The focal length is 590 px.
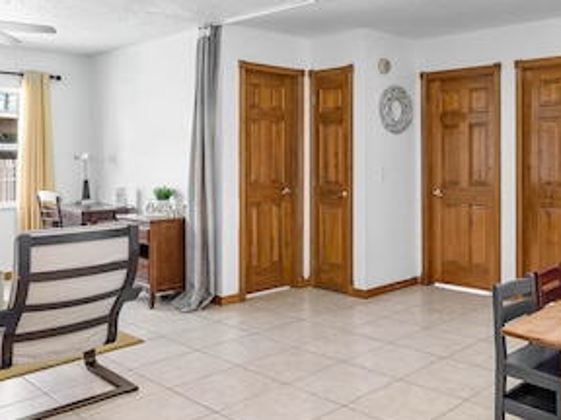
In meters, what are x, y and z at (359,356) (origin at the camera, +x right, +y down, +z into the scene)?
(0.54, 0.97, 3.99)

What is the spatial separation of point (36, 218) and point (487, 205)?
4.93 meters

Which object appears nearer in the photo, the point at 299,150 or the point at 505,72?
the point at 505,72

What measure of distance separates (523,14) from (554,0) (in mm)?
466

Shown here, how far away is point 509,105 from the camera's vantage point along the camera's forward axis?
5.07 m

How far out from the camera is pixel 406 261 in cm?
596

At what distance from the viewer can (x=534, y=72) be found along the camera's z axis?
16.1 ft

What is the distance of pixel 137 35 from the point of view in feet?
20.3

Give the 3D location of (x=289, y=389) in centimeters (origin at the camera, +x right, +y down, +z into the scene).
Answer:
(8, 102, 353)

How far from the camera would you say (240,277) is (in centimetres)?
573

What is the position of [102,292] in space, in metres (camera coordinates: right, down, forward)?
(-0.93, 0.43, 3.52)

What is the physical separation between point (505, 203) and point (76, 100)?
201 inches

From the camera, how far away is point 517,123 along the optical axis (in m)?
5.00

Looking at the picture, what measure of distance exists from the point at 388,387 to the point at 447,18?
3.14 metres

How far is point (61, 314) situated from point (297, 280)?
3.08 meters

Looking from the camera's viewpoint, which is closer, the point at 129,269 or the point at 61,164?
the point at 129,269

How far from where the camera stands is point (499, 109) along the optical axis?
5156 mm

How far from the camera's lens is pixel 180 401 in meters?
3.50

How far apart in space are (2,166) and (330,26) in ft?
13.4

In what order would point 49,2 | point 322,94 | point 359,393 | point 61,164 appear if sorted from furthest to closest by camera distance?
point 61,164 > point 322,94 > point 49,2 > point 359,393

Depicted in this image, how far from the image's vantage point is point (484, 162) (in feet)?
17.6

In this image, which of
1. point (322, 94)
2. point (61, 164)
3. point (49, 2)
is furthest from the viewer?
point (61, 164)

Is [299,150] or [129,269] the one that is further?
[299,150]
